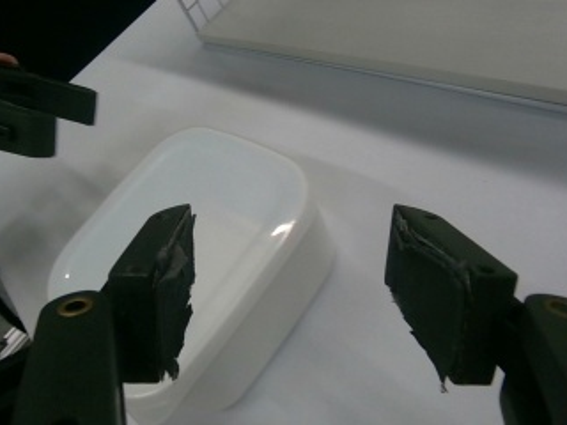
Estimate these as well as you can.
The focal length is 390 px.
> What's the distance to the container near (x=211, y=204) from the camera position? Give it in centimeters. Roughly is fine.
Along the camera's viewing axis, the container near (x=211, y=204) is 18 centimeters out.
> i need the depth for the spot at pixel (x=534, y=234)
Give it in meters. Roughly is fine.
From the viewpoint of this photo, the spot at pixel (x=534, y=234) is 0.19 meters away.
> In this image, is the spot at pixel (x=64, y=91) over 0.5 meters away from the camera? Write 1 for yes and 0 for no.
0
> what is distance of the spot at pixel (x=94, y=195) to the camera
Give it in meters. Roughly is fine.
The spot at pixel (x=94, y=195) has a depth from the camera of 0.32 meters.
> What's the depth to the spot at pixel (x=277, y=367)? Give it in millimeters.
In this image, the depth of the spot at pixel (x=277, y=367) is roughly 196 millimeters.
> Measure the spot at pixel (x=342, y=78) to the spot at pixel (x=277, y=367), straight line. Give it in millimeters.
Going straight from the spot at pixel (x=342, y=78) to the spot at pixel (x=277, y=367) covers 208 millimeters.
